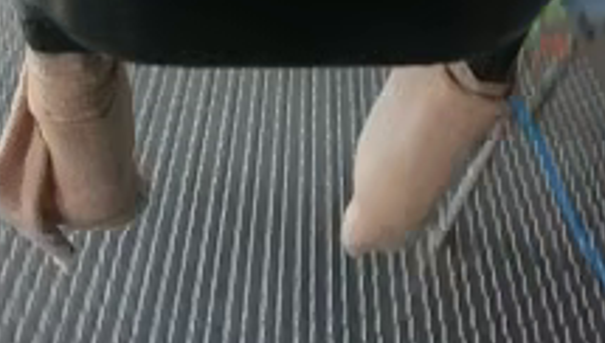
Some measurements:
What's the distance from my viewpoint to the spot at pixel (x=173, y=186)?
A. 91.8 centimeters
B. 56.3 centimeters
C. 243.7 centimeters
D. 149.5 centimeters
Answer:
B
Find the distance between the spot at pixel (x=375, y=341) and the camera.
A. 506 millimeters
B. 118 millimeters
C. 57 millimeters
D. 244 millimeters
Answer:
A
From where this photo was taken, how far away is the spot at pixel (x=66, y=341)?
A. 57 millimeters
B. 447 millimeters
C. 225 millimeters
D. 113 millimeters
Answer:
B
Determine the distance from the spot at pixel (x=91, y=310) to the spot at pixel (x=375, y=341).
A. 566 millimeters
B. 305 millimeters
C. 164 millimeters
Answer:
C
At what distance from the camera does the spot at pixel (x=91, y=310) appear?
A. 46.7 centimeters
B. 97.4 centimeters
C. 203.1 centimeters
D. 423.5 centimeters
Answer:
A
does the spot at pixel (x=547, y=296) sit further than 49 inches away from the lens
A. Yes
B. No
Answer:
B
